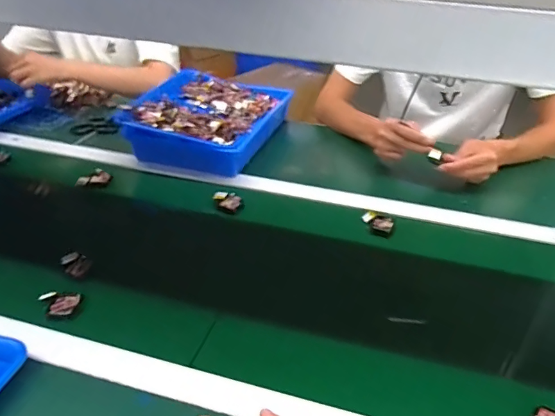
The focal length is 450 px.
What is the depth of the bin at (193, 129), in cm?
98.6
